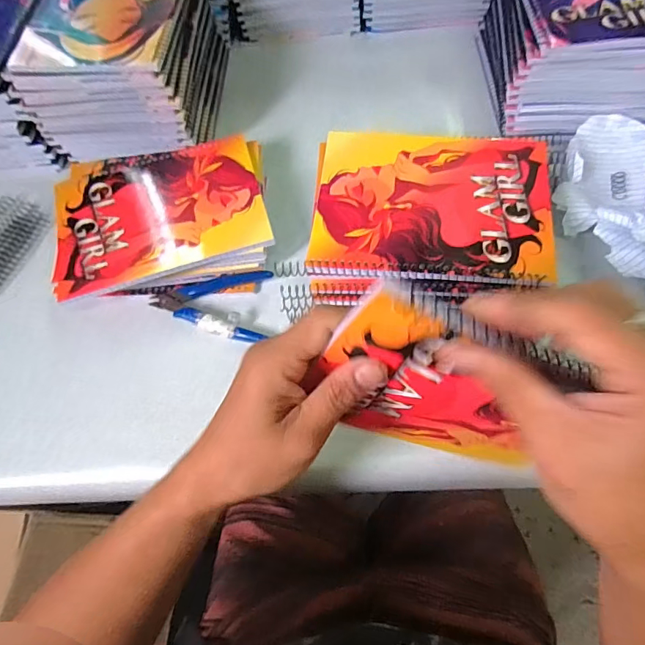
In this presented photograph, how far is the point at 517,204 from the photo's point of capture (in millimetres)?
365

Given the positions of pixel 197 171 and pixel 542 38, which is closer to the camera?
pixel 542 38

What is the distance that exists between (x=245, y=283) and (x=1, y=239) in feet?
0.918

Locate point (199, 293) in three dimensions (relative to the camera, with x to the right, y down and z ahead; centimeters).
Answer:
(-11.6, -2.8, 44.3)

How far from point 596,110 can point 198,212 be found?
0.407 m

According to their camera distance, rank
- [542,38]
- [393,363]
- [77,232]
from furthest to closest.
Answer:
[77,232] → [542,38] → [393,363]

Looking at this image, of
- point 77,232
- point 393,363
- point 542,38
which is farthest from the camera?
point 77,232

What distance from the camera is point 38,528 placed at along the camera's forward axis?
50.1cm

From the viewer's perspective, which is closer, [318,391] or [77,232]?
[318,391]

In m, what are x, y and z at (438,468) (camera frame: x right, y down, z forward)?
(0.096, 0.119, 0.360)

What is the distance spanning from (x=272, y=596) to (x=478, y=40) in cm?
66.6

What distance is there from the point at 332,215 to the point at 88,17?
0.331 m

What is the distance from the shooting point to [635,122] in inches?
16.74

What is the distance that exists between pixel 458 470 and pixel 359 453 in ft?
0.269

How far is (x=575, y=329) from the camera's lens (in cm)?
15.3

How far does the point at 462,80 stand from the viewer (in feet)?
1.728

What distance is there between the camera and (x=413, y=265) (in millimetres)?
351

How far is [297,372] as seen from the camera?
0.229m

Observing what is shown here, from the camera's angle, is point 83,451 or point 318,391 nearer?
point 318,391

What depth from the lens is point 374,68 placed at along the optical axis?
55.6cm

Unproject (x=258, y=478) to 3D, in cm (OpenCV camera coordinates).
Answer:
(-3.1, 7.8, 22.9)

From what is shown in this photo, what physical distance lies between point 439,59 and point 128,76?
35.8cm

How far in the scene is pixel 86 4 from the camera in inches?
18.60
